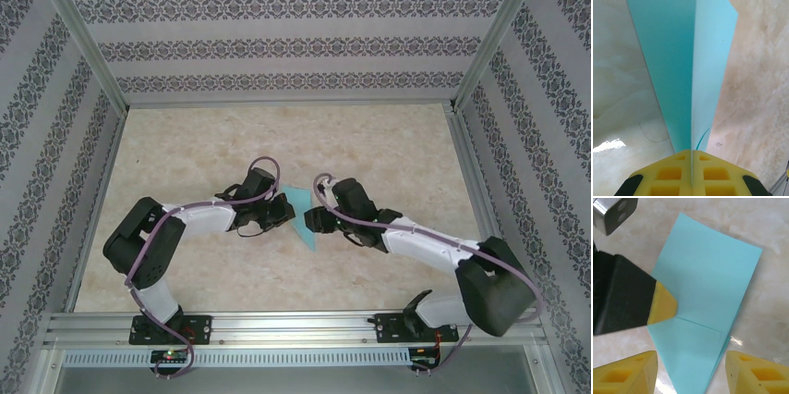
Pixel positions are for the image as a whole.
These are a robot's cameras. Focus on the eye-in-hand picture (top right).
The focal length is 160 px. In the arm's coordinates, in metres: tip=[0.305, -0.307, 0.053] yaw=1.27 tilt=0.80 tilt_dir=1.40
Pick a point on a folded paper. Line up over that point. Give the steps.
Folded paper: pixel (686, 61)
Going straight down, the gripper lands at: (654, 131)
Gap right in the image ≈ 0.030 m
Gap up in the image ≈ 0.049 m
Image right, in the arm's axes = (cos(yaw), sin(yaw)) = (cos(1.27), sin(1.27)) = (0.296, 0.955)
Image up, in the arm's axes = (-sin(yaw), cos(yaw)) = (-0.955, 0.296)
Move = gap right × image right + gap up × image up = 0.030 × (0.296, 0.955) + 0.049 × (-0.955, 0.296) = (-0.038, 0.043) m
Goal = tip + move = (0.305, -0.307) + (-0.038, 0.043) = (0.267, -0.264) m
Distance to move = √((-0.038)² + 0.043²) = 0.057 m
Lined up already (within 0.02 m)? 0.057 ≥ 0.02, so no
